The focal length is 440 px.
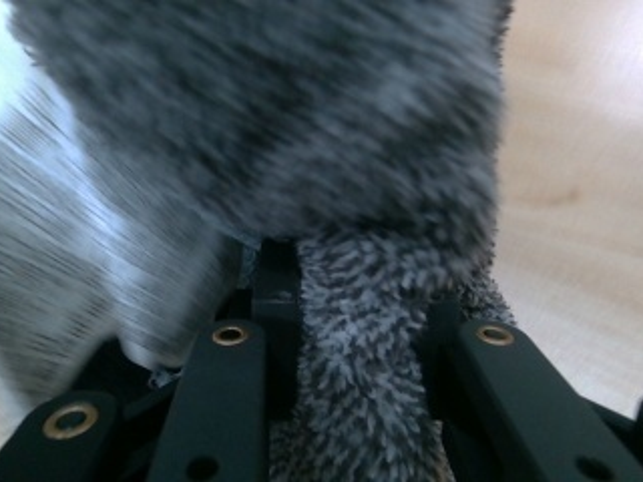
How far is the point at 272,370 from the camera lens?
76mm

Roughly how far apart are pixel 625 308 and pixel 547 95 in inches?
3.49

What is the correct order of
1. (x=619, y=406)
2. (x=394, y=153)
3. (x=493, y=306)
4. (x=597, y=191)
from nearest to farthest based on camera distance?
(x=394, y=153) < (x=493, y=306) < (x=619, y=406) < (x=597, y=191)

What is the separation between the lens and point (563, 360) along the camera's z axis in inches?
5.59

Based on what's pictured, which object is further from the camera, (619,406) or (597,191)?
(597,191)

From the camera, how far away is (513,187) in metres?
0.167

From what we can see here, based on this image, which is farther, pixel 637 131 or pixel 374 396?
pixel 637 131

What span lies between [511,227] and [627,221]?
0.125ft

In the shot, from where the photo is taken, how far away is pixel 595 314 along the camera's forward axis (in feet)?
0.479

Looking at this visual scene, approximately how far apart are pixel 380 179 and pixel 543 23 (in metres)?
0.169

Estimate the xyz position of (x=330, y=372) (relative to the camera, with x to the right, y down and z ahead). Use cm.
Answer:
(0.1, 2.2, 7.3)

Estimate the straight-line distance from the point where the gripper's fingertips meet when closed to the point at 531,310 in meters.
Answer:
0.078

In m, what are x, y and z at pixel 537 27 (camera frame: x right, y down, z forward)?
(0.094, -0.094, 0.195)

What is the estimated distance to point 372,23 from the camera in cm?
7.1

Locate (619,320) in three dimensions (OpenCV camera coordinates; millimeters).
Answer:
(96, 26, 144)

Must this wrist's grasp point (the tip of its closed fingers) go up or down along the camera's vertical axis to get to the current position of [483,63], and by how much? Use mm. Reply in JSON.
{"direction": "up", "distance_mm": 36}

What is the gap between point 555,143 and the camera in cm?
17.2

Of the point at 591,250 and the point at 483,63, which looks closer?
the point at 483,63

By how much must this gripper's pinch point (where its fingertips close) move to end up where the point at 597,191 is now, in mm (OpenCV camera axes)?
(96, -24, 49)

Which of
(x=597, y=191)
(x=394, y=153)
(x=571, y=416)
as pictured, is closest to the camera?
(x=571, y=416)

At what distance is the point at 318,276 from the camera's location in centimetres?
7.9

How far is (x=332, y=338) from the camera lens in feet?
0.243

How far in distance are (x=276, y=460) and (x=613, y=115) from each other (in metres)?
0.178

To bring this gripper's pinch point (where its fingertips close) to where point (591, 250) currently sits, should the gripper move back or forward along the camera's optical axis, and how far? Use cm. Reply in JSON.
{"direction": "forward", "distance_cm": 4.1}

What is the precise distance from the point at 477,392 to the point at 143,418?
4.9 cm

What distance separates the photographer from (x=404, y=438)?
0.227 feet

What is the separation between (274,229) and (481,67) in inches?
1.82
